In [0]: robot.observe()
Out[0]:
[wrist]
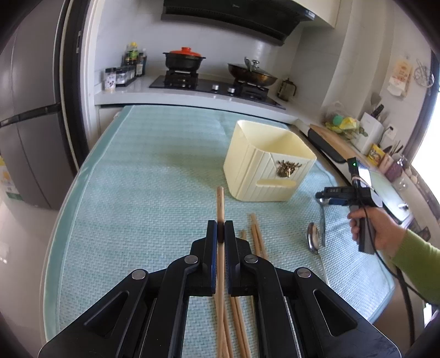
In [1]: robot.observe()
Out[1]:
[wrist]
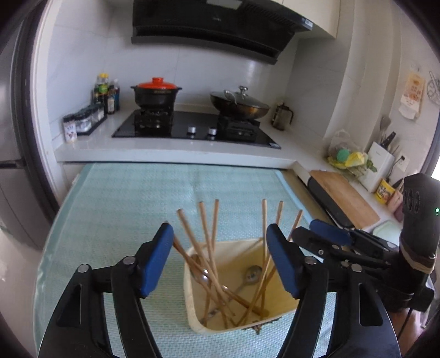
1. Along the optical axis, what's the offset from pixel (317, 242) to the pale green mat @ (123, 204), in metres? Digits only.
0.271
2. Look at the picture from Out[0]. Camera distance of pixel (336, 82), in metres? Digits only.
0.750
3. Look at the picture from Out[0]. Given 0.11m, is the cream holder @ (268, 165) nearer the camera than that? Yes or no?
no
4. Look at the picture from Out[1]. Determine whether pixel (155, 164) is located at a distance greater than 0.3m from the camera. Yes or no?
yes
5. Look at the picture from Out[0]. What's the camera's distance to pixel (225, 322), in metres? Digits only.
0.170
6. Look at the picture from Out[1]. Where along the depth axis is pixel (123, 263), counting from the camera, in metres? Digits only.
0.074
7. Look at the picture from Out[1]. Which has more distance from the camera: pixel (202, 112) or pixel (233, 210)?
pixel (202, 112)
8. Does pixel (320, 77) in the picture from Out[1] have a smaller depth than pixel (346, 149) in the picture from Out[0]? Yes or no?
no
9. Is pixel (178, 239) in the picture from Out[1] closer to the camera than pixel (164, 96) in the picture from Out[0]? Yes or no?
yes
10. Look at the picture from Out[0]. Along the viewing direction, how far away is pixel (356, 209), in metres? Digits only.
0.276
